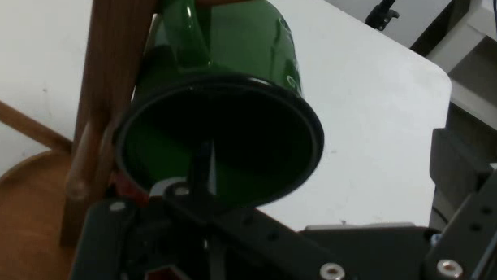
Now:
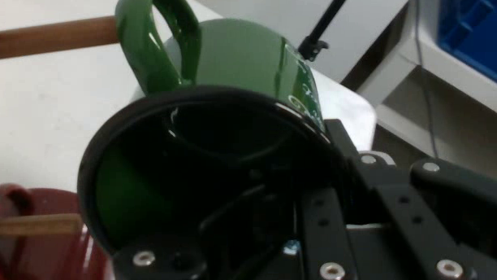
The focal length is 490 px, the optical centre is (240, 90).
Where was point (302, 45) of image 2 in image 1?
[371, 13]
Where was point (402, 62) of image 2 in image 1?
[470, 32]
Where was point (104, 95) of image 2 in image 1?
hidden
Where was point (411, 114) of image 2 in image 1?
[477, 88]
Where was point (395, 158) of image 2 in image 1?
[456, 133]
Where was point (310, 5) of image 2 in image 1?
out of view
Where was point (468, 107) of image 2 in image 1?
out of view
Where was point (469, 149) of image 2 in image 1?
out of view
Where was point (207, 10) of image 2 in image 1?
out of view
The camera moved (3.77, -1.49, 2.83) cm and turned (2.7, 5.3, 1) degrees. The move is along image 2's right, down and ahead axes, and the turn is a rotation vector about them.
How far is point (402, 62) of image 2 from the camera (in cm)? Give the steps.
In image 1: (470, 32)
Lens distortion: small
Without the rotation = (470, 32) rotated by (-2.7, -5.3, -1) degrees = (415, 54)
Disparity in x = 415 - 402 = 13 px
Pixels from centre = 415 - 240 = 175 px
Depth = (focal length * move right - pixels from centre * move ahead) / disparity = (490 * 3.77 - 175 * 2.83) / 13 = (1847.3 - 495.25) / 13 = 1352.05 / 13 = 104.0 cm
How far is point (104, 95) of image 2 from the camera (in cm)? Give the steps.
In image 1: hidden, so can't triangulate
Depth by eye: about 50.8 cm
